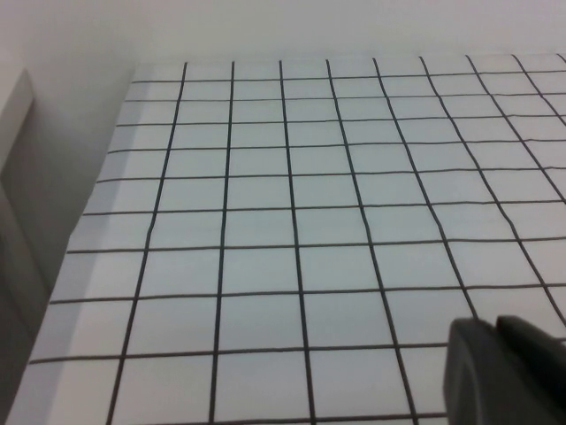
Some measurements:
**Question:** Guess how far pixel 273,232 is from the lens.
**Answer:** approximately 44.0 cm

